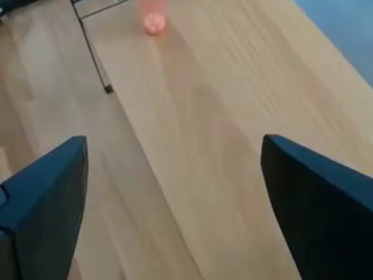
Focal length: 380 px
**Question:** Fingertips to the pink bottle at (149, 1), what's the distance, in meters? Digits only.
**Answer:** 0.233

